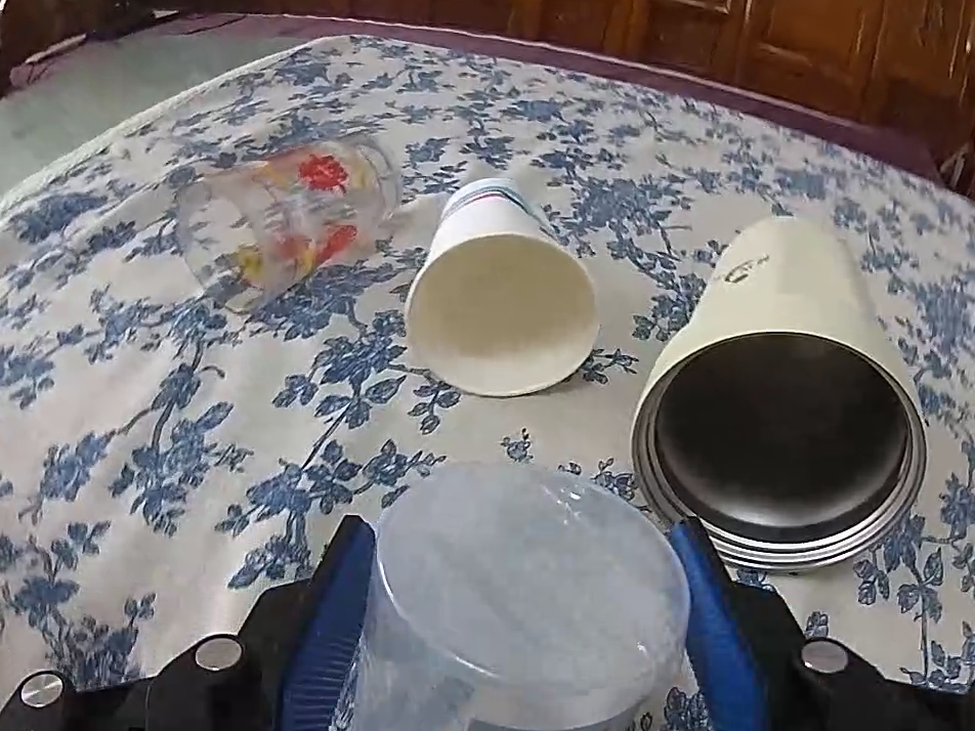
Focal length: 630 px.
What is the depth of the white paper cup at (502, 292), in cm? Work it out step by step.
True size ~ 6.8 cm
Edge pixels: (422, 362), (558, 244)
Apparent size = sqrt((558 - 422)**2 + (362 - 244)**2) = 180 px
Distance from the camera = focal length * true size / apparent size = 630 * 6.8 / 180 = 23.8 cm
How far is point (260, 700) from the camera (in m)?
0.07
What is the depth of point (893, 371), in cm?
14.6
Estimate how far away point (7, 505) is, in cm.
17.8
